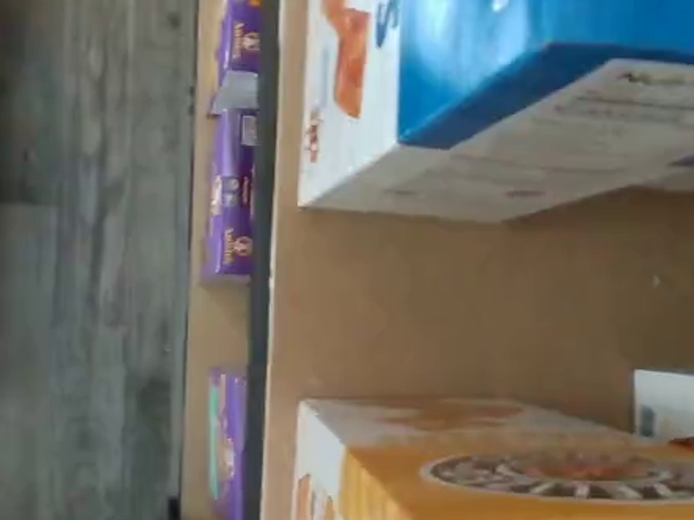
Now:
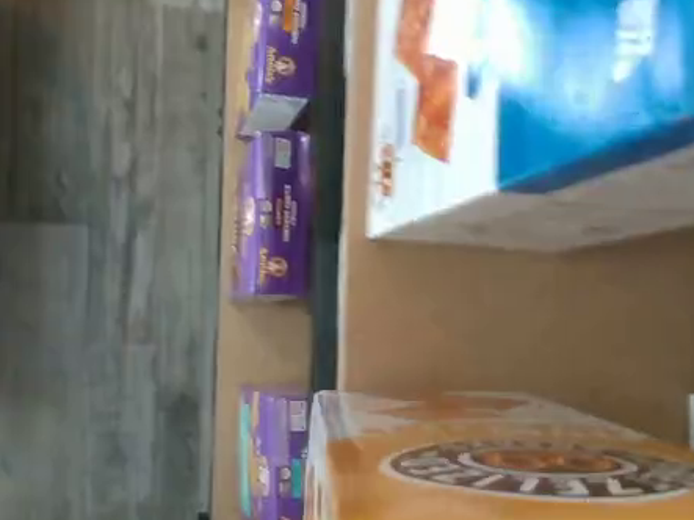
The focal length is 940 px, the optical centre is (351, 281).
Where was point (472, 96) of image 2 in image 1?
[380, 46]
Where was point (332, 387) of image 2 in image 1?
[265, 362]
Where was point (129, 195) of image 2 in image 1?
[99, 175]
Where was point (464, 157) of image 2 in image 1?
[372, 111]
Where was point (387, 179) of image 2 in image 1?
[314, 143]
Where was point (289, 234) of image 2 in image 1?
[253, 212]
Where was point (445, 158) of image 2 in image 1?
[358, 115]
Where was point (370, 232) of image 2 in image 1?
[301, 201]
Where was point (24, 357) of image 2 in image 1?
out of view
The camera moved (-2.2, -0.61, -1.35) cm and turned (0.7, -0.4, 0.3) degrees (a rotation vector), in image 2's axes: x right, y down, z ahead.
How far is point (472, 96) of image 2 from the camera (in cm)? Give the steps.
In image 1: (380, 46)
Lens distortion: small
Corrected for the turn = (380, 46) rotated by (-0.7, 0.4, -0.3) degrees = (385, 58)
Disparity in x = 385 − 472 = -87 px
Pixels from centre = 385 − 351 = 34 px
Depth = (focal length × move right − pixels from centre × move ahead) / disparity = (940 × (-2.2) − 34 × (-1.35)) / (-87) = (-2068 − (-45.9)) / (-87) = -2022.1 / (-87) = 23.2 cm
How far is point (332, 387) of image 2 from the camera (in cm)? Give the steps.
In image 1: (265, 362)
Lens distortion: small
Corrected for the turn = (265, 362) rotated by (-0.7, 0.4, -0.3) degrees = (272, 374)
Disparity in x = 272 − 332 = -60 px
Pixels from centre = 272 − 351 = -79 px
Depth = (focal length × move right − pixels from centre × move ahead) / disparity = (940 × (-2.2) − (-79) × (-1.35)) / (-60) = (-2068 − 106.65) / (-60) = -2174.65 / (-60) = 36.2 cm
